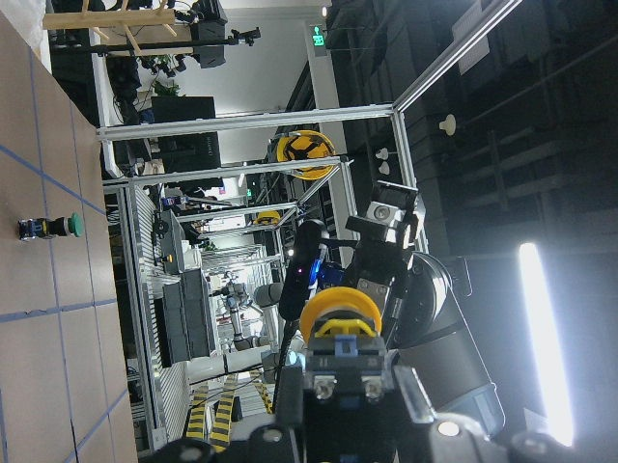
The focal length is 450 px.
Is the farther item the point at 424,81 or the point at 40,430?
the point at 424,81

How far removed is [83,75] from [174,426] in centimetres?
153.2

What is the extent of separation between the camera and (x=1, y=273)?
583 mm

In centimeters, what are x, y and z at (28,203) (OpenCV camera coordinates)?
(-44.9, -4.8, 70.8)

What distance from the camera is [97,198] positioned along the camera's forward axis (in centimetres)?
116.9

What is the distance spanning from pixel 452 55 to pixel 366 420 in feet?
3.617

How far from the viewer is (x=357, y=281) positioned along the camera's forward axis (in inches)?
11.01

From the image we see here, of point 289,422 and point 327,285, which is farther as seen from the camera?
point 327,285

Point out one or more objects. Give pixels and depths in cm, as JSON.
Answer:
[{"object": "button", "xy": [74, 225], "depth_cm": 68.1}]

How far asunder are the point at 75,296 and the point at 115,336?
305 millimetres

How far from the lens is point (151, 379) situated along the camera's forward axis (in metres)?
1.710

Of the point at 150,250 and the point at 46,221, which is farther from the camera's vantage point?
the point at 150,250

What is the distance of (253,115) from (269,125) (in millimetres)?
57

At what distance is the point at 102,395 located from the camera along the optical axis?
965 millimetres

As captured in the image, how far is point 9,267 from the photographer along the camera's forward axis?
607 mm

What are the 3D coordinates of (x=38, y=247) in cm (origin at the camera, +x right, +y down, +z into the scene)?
(-44.2, 2.3, 72.3)

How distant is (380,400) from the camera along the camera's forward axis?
130mm

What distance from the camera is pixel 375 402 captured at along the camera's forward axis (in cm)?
13.0
